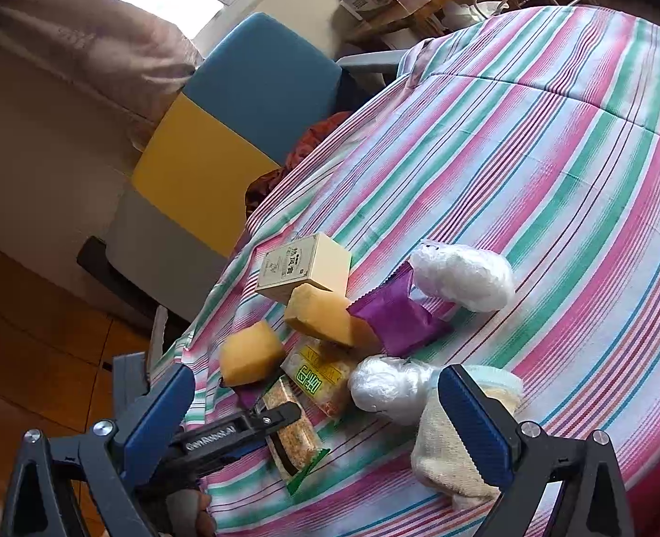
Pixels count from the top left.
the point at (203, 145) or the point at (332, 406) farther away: the point at (203, 145)
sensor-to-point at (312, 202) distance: 42.6 cm
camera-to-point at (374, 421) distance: 19.6 cm
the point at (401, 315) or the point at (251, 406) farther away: the point at (251, 406)
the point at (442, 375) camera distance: 10.7 cm
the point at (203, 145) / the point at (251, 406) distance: 81.3 cm
